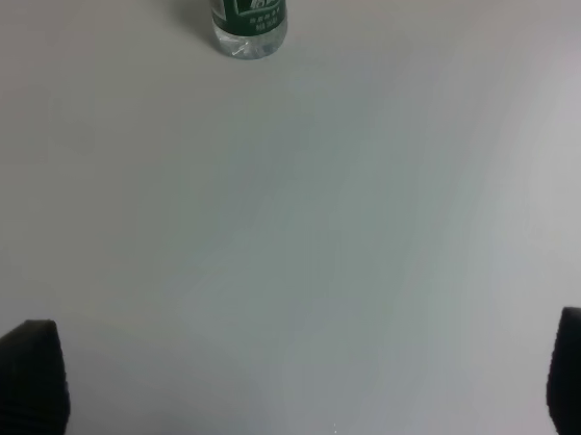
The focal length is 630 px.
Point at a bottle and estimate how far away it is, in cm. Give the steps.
Location: (245, 5)
Edge pixels: (210, 11), (286, 11)
Span in pixels = 286 - 210 = 76 px
Physical span: about 5.8 cm
Depth = focal length * physical span / span in pixels = 630 * 5.8 / 76 = 48.1 cm
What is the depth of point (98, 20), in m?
0.527
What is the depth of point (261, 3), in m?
0.459
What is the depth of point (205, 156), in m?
0.437
